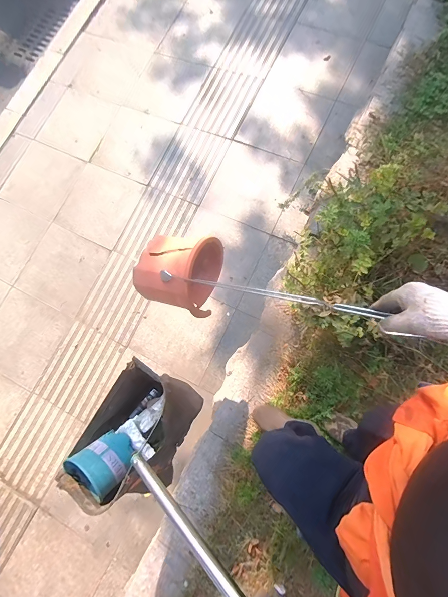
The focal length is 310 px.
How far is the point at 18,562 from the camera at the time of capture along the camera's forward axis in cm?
115.6

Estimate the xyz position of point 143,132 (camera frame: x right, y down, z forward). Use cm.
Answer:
(-46.9, -96.3, 178.3)

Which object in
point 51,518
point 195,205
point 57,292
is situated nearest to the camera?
point 51,518

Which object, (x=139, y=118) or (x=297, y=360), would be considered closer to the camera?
(x=297, y=360)

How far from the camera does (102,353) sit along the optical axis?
155.5 cm

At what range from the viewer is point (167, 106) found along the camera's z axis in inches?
70.51

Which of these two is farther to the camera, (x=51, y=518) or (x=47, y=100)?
(x=47, y=100)

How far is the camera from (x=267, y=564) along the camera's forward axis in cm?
101.3

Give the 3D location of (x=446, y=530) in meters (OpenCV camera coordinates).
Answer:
(0.190, 0.198, 0.262)

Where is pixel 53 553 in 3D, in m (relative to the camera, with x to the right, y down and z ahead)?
(-0.668, 0.999, 1.203)

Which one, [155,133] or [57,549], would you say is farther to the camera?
[155,133]

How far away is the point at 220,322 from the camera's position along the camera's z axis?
1.602m

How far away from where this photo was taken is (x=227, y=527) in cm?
107.8

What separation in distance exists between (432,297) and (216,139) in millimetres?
1682

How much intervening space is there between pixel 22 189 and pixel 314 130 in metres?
1.686

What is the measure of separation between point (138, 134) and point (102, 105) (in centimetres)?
25.8

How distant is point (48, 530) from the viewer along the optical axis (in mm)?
1244

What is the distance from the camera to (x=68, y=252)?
64.73 inches

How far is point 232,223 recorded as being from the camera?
5.692 feet

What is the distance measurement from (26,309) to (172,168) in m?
1.107

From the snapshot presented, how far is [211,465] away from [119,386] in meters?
0.560

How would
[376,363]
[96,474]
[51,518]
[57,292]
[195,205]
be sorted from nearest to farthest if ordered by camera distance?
1. [96,474]
2. [376,363]
3. [51,518]
4. [57,292]
5. [195,205]

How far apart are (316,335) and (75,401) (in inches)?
45.39
